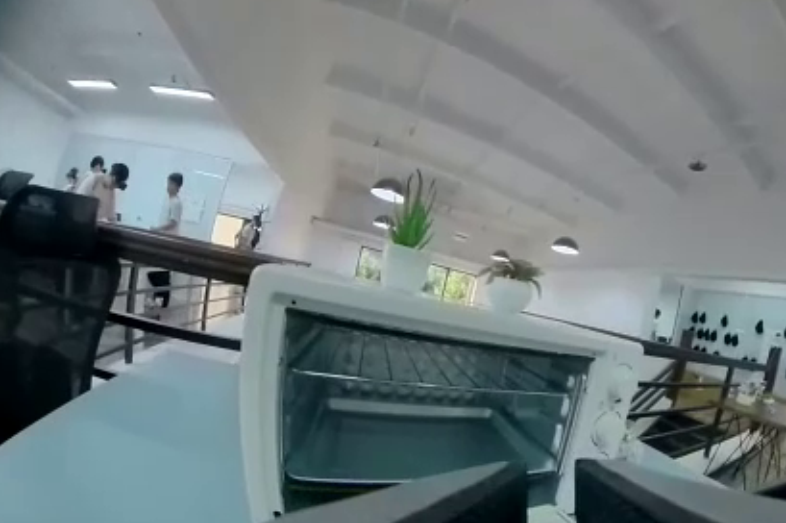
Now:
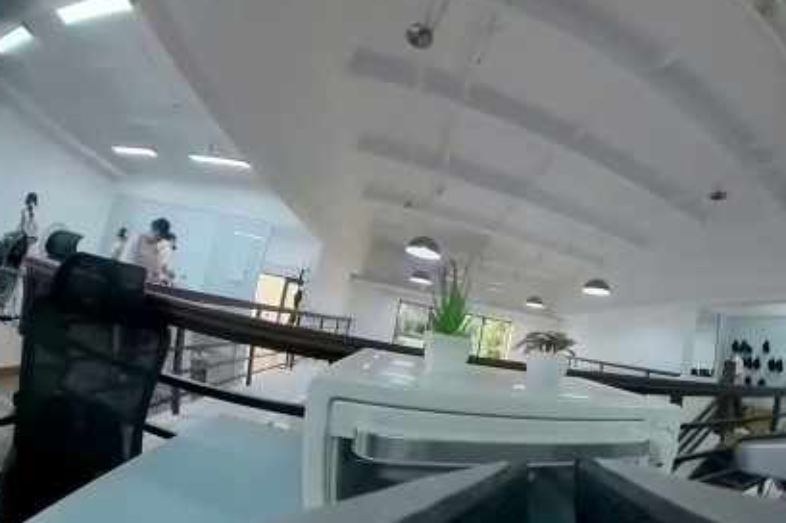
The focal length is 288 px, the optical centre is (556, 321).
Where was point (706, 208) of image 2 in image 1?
[684, 178]
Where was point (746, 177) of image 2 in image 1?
[728, 153]
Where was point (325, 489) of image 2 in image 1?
[264, 400]
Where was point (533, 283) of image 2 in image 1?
[501, 236]
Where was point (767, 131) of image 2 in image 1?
[756, 111]
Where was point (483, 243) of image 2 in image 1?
[452, 190]
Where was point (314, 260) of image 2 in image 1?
[274, 200]
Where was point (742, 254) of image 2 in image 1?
[713, 229]
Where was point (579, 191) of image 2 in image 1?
[557, 145]
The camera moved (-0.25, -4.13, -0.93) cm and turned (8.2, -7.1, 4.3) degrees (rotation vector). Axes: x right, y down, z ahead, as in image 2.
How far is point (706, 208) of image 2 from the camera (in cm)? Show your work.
Same point in image 1: (684, 178)
Lens distortion: too large to triangulate
Estimated depth ~ 407.0 cm
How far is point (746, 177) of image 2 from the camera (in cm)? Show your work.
Same point in image 1: (728, 153)
Lens distortion: too large to triangulate
Estimated depth ~ 312.7 cm
